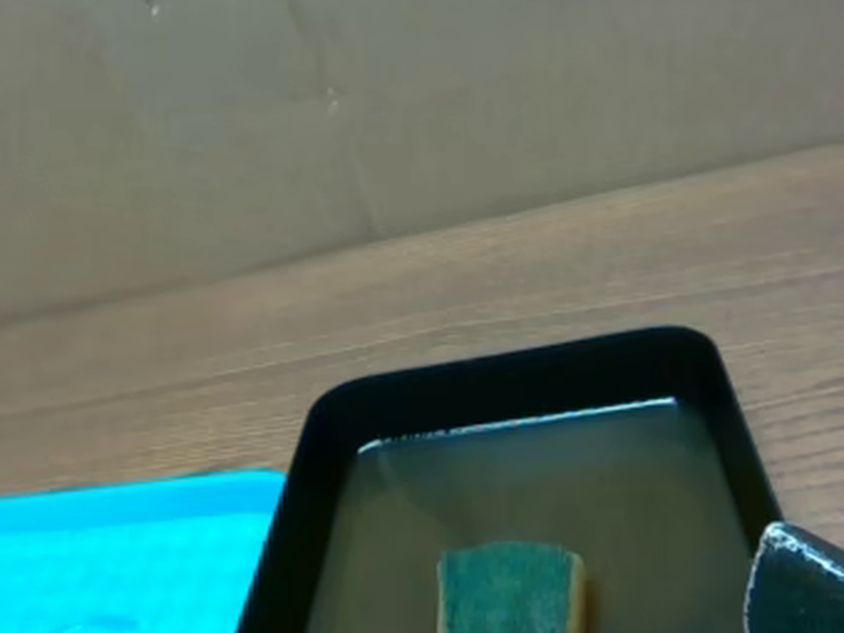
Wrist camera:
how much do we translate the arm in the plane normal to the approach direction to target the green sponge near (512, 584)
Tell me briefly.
That's 51 millimeters right and 140 millimeters down.

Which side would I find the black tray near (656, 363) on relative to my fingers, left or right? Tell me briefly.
The answer is right.

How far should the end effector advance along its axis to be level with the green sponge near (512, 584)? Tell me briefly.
Something like 133 millimeters.

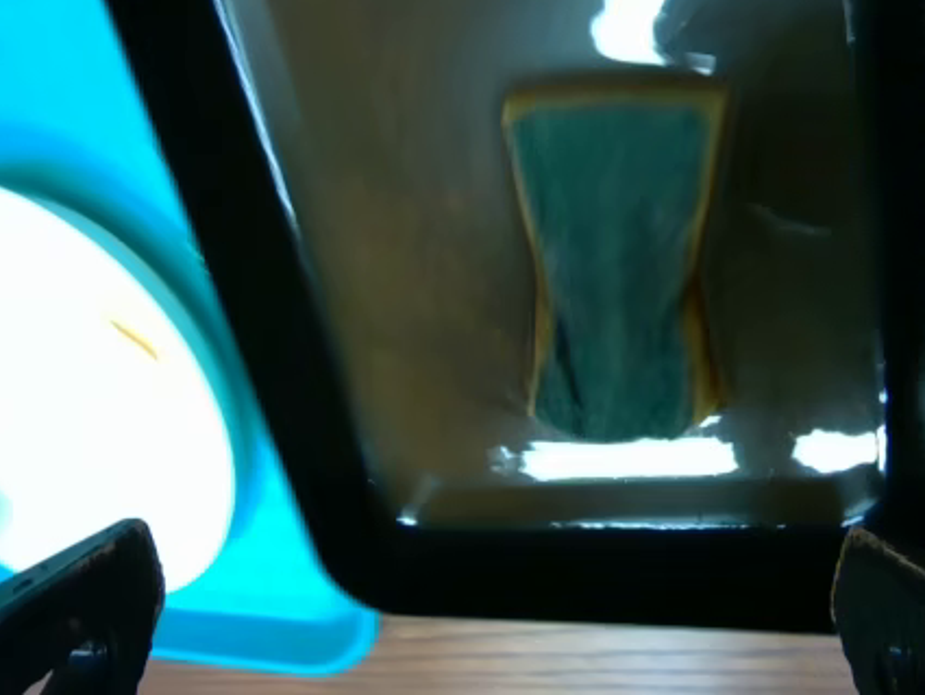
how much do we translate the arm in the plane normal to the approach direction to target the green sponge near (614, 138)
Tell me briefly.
That's 29 millimeters right and 36 millimeters up.

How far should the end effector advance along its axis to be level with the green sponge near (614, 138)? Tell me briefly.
Something like 100 millimeters.

